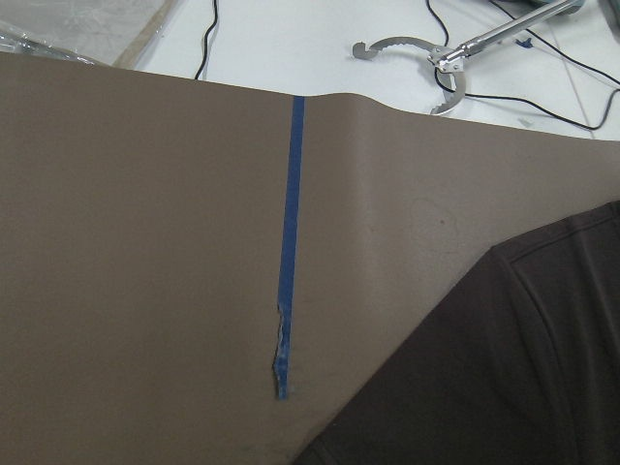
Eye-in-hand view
The surface at (11, 274) lies at roughly 11.2 inches from the camera.
Measured from the camera, the closer of the surface at (56, 174) and the surface at (285, 114) is the surface at (56, 174).
Of the pair the surface at (150, 99) and the surface at (331, 334), the one farther out is the surface at (150, 99).
From where the picture was taken, the surface at (561, 68) is about 26.2 inches away.
